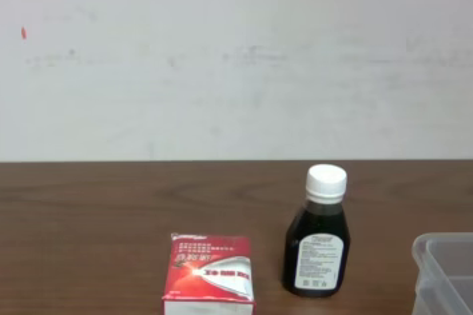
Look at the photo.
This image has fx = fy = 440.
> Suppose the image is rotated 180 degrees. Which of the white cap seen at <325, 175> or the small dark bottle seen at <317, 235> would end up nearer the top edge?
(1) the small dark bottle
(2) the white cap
1
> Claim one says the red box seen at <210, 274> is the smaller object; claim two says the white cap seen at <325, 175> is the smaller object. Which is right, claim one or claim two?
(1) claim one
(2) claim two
2
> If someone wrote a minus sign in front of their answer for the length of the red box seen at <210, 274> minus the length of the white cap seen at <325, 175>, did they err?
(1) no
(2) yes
2
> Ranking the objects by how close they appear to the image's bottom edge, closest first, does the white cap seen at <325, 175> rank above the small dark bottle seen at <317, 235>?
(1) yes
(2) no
2
